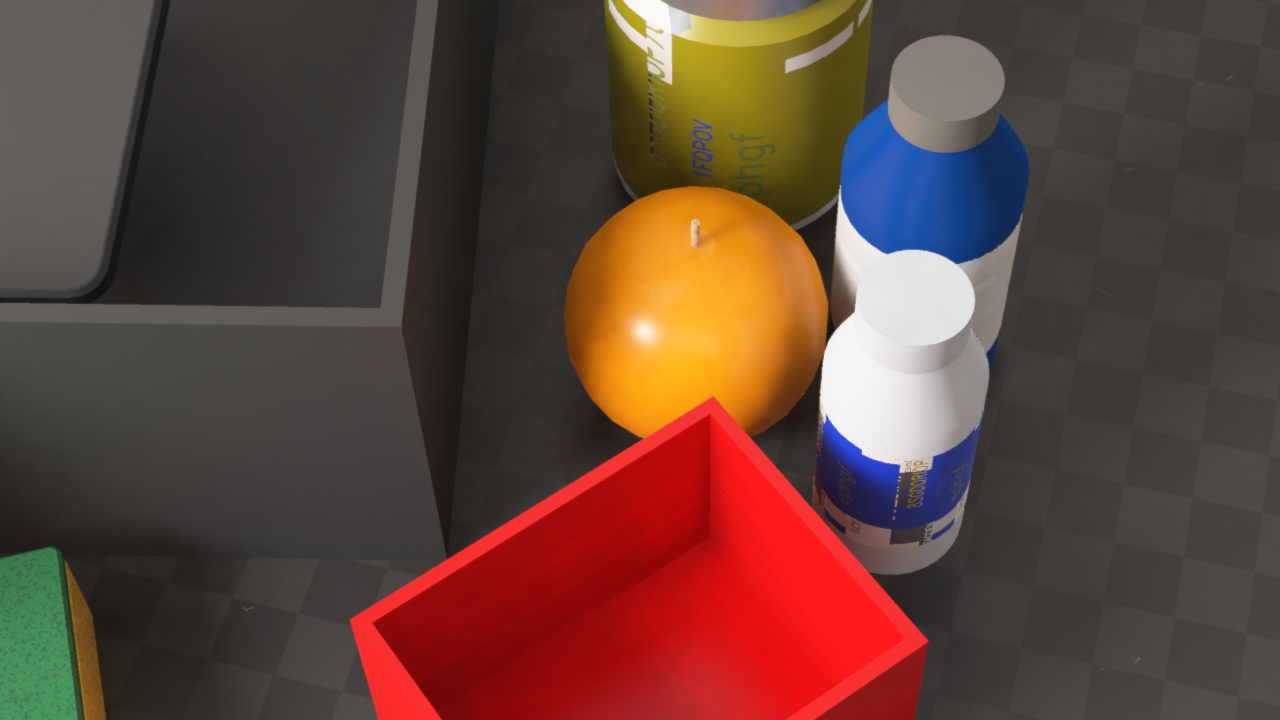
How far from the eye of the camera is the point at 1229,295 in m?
0.696

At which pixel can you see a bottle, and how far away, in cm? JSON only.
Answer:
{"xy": [935, 178], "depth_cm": 59.8}

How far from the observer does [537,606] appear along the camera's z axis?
61.2 cm

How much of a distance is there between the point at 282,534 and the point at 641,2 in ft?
0.604

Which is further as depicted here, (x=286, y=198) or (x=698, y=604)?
(x=286, y=198)

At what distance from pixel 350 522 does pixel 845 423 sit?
0.146 m

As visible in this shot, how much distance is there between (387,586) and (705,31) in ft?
0.604

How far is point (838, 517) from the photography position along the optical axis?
24.81 inches

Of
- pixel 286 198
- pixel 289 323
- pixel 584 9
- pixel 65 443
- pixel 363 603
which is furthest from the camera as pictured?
pixel 584 9

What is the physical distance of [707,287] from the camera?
2.024 ft

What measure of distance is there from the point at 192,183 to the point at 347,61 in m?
0.070

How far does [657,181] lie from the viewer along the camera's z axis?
69.4 centimetres

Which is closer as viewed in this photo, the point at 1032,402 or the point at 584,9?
the point at 1032,402

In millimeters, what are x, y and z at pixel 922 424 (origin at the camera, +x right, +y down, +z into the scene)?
(74, 17, 580)

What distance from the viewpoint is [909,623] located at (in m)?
0.557

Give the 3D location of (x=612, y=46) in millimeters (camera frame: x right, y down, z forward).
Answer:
(-8, -94, 668)

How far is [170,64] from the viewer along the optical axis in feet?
2.481

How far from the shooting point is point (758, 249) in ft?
2.052
